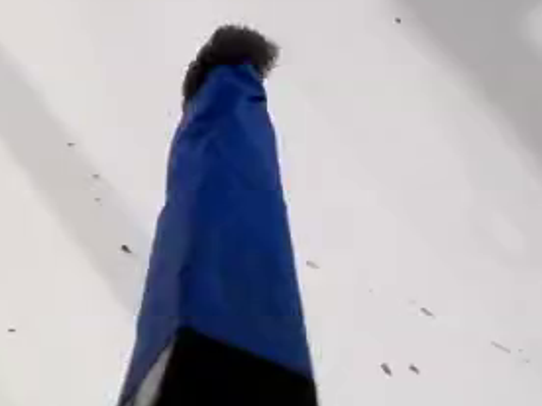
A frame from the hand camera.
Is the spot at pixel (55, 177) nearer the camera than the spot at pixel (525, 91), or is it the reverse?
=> the spot at pixel (525, 91)
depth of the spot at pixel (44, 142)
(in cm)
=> Roughly 32.1 cm.
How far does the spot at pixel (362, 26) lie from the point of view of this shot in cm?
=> About 23.6 cm from the camera.
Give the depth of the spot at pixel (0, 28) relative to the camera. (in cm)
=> 30.2 cm.
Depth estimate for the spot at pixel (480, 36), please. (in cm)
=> 22.4 cm or so.
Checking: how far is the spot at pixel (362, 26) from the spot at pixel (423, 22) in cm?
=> ~1.6 cm
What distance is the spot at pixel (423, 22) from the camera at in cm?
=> The camera is 22.8 cm from the spot at pixel (423, 22).
